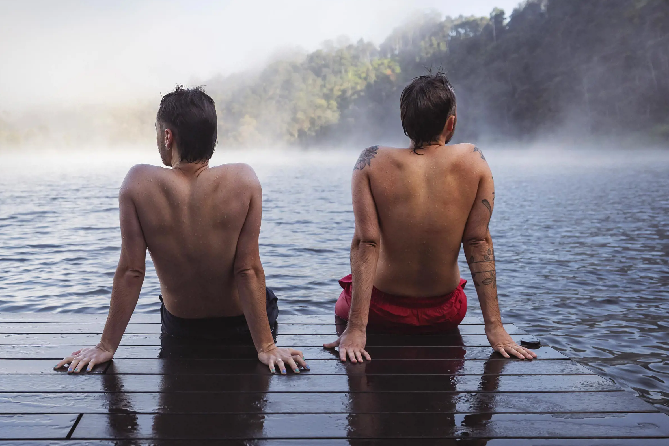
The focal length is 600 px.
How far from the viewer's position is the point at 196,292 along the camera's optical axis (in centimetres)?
258

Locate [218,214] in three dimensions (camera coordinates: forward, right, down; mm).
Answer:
(2326, -457, -35)

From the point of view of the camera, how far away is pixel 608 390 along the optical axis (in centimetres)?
221

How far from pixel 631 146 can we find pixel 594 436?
2036 inches

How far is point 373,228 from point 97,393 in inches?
50.3

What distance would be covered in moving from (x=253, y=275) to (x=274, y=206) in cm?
1559

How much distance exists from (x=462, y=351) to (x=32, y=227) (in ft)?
41.5

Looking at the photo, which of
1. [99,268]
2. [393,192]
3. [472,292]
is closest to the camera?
[393,192]

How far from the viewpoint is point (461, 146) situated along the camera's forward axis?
2.66m

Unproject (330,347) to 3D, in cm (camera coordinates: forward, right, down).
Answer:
(264, -2, 54)

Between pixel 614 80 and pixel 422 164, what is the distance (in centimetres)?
5900

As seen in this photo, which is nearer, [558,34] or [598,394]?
[598,394]

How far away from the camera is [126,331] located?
2863 mm

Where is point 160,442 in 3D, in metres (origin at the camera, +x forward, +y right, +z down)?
(1.70, -0.50, 0.62)

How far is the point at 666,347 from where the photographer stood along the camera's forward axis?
4.96 metres

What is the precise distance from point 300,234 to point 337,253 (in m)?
2.47

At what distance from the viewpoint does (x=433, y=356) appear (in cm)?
255

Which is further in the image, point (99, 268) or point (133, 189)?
point (99, 268)

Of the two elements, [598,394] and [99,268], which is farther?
[99,268]

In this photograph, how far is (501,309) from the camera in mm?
6573

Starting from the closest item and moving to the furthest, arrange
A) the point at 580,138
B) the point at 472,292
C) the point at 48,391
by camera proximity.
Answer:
the point at 48,391 < the point at 472,292 < the point at 580,138

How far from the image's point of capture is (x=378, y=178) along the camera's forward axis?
8.59 ft

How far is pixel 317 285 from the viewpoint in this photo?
24.7ft
